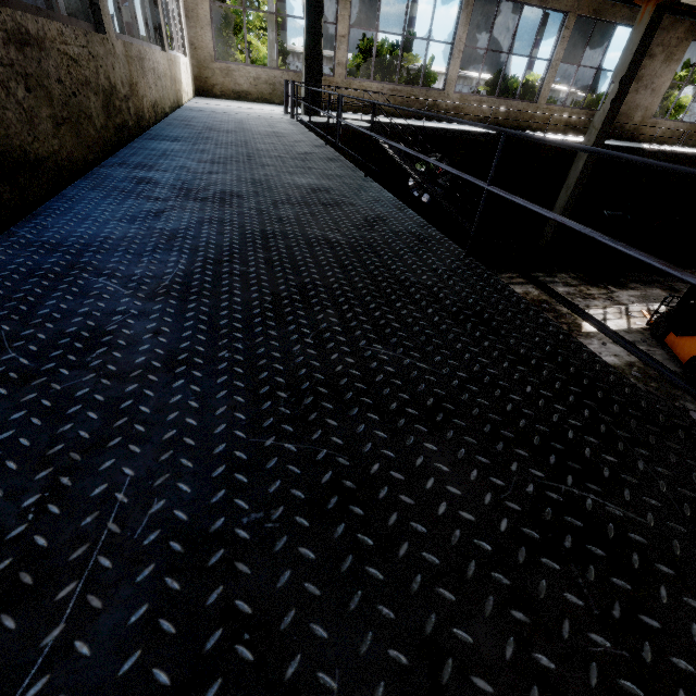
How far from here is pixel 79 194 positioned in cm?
235

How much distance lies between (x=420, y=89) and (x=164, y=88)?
9677mm

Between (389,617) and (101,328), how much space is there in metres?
1.24

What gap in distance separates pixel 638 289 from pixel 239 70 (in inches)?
607

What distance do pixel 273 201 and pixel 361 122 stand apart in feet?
27.7

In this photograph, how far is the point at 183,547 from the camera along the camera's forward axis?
0.69 metres

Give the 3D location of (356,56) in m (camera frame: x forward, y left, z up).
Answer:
(25.75, -0.60, 21.61)

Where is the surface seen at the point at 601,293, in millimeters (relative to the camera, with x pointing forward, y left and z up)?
(11984, -8745, 1891)

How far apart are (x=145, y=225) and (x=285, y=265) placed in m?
0.94

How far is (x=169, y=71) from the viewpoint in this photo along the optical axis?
6707mm

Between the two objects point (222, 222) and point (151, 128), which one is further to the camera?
point (151, 128)

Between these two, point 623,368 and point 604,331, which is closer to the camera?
point 604,331

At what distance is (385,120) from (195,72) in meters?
5.98

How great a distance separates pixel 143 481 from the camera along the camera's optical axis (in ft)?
2.60

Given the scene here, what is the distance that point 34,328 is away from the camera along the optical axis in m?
1.18

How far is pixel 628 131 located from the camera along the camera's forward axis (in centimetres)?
1533

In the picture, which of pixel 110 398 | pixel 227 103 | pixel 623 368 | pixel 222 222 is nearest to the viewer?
pixel 110 398

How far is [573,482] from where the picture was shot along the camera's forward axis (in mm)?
907

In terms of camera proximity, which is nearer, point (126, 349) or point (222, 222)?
point (126, 349)

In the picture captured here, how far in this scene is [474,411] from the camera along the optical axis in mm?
1077

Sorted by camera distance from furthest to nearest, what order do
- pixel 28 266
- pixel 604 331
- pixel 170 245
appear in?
pixel 170 245 > pixel 28 266 > pixel 604 331

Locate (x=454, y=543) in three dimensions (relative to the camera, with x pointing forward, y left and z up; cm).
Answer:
(75, -23, -42)

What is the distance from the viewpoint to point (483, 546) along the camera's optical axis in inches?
29.6
